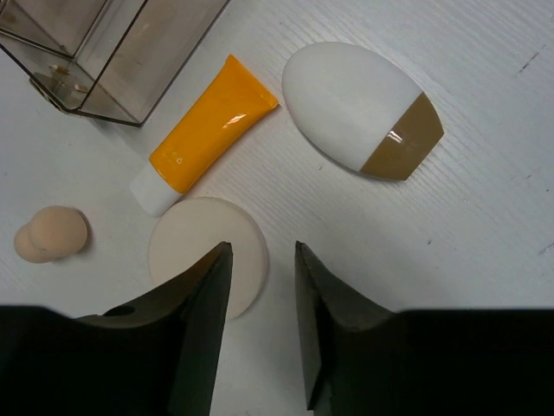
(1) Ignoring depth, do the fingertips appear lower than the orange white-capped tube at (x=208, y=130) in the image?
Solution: Yes.
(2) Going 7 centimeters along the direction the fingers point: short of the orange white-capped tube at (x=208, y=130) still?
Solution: Yes.
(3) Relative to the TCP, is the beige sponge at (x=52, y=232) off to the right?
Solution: No.
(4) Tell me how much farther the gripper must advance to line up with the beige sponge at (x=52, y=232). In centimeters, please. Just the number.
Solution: 5.7
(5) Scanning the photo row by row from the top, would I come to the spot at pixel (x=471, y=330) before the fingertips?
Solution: No.
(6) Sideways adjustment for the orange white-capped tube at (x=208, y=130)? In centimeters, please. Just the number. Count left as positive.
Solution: 3.9
